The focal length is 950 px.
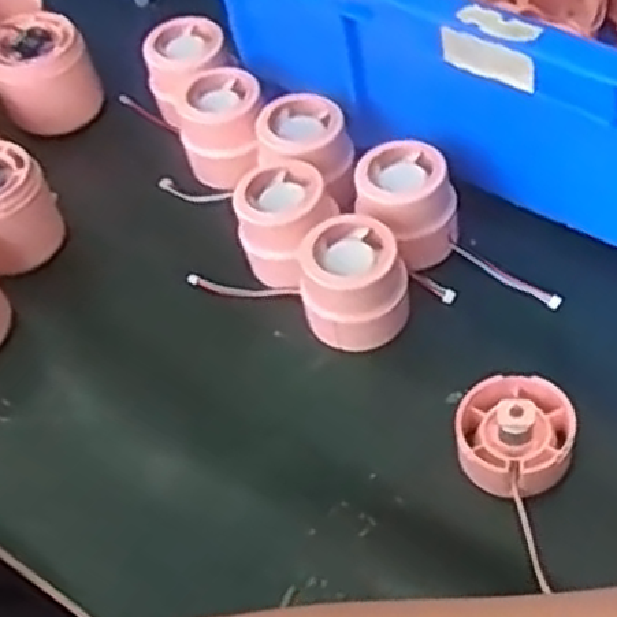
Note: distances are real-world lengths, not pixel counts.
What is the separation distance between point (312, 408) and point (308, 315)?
0.052m

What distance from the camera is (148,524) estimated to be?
467 millimetres

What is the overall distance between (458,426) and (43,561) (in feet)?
0.681

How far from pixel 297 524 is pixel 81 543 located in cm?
10.9

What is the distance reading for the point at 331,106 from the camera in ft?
1.793

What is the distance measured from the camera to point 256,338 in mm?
519

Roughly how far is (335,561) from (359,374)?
108mm

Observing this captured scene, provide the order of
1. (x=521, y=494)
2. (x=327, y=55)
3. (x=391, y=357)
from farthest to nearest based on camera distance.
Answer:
(x=327, y=55)
(x=391, y=357)
(x=521, y=494)

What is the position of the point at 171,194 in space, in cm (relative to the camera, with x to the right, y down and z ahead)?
(-7.8, -6.5, 59.2)

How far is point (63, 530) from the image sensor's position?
0.477 m

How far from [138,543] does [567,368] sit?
227 mm

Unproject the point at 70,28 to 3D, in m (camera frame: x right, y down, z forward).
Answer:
(-0.137, -0.163, 0.620)

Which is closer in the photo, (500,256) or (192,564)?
(192,564)

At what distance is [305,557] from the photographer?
0.424 m

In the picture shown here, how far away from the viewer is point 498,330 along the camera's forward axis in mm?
493

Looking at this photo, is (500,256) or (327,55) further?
(327,55)

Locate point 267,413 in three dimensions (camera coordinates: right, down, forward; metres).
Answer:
(-0.020, 0.054, 0.489)

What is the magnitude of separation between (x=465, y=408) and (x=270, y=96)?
22.8cm

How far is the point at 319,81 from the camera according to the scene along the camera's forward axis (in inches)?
24.39

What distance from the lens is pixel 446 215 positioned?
0.512m

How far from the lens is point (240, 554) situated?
1.442 ft

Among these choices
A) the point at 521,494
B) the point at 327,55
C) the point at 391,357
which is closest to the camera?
the point at 521,494

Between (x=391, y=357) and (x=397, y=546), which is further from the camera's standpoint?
(x=391, y=357)
